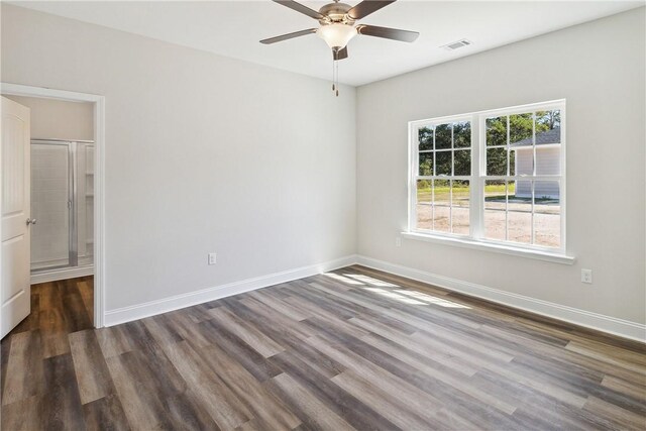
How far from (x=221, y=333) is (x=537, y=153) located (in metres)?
3.64

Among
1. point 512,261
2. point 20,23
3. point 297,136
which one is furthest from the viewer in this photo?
point 297,136

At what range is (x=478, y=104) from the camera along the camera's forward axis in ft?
12.9

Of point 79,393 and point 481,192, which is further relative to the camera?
point 481,192

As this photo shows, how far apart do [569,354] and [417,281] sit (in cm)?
206

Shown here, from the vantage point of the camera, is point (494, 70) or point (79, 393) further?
point (494, 70)

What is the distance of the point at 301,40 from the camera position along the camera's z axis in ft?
11.6

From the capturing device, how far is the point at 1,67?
9.05 ft

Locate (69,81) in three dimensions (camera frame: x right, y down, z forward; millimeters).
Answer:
(-2265, -1198, 3061)

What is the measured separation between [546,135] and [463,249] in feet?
4.99

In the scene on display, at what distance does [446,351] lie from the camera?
110 inches

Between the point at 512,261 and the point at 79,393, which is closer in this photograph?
the point at 79,393

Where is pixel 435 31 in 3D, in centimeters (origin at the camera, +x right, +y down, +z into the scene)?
(108, -176, 329)

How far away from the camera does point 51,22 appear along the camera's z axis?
2.96 meters

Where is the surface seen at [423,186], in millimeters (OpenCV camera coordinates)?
(1380, -402, 4711)

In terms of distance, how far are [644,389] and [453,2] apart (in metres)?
3.12

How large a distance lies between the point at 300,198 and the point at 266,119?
1.15 metres

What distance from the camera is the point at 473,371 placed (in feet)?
8.20

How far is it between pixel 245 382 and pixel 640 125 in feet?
12.4

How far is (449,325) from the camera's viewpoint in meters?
3.28

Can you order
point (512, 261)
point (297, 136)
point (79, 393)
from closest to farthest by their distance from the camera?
1. point (79, 393)
2. point (512, 261)
3. point (297, 136)

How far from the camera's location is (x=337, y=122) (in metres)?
5.22

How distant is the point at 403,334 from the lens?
310 centimetres
